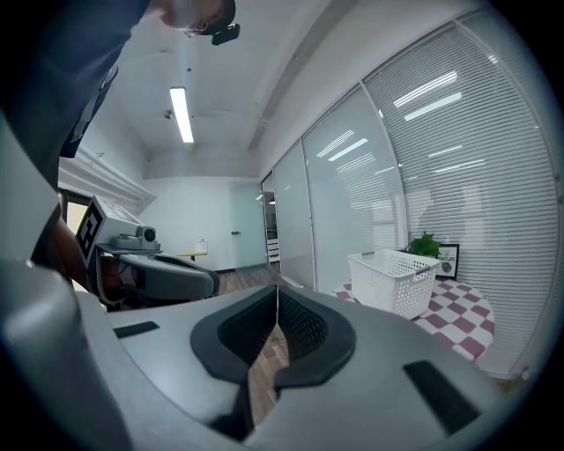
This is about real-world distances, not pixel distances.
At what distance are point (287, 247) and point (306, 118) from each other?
2167mm

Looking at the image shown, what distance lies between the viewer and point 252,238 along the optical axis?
3.510 m

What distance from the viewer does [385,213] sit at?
0.881 m

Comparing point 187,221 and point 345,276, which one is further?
point 187,221

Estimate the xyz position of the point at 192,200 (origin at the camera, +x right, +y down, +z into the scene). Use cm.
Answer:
(-219.2, -53.3, 298.0)

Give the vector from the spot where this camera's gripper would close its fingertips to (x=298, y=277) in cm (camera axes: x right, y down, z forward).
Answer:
(32.4, 91.3, 205.8)

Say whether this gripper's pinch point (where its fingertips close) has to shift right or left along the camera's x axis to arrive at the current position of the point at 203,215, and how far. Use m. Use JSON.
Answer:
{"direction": "left", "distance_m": 1.906}

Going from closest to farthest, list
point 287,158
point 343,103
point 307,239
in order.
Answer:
1. point 343,103
2. point 307,239
3. point 287,158

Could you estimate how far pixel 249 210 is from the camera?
11.664 feet

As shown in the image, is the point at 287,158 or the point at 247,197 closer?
the point at 287,158

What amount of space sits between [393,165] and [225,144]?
153.31 inches

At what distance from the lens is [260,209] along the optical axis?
3.681 m

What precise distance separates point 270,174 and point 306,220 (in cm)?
181.6

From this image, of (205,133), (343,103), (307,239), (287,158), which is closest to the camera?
(343,103)

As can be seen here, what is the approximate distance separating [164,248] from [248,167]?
3.117m

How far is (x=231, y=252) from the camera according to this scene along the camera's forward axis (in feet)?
10.714

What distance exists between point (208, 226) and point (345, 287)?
127.32 inches

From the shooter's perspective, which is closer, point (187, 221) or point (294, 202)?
point (294, 202)

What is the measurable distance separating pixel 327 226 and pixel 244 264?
2623 millimetres

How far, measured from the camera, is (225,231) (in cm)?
324.8

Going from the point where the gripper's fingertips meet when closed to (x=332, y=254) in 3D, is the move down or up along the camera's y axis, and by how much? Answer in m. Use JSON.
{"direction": "down", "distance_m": 0.321}

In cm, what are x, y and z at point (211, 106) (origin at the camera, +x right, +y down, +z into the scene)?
(-135.0, -227.2, 194.7)

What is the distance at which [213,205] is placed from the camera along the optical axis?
318.4 cm

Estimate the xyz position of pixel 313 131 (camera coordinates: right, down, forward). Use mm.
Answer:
(450, -1209, 1562)

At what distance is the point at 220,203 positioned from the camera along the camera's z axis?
10.705 feet

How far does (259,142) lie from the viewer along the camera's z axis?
3553 mm

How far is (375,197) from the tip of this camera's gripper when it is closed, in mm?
1185
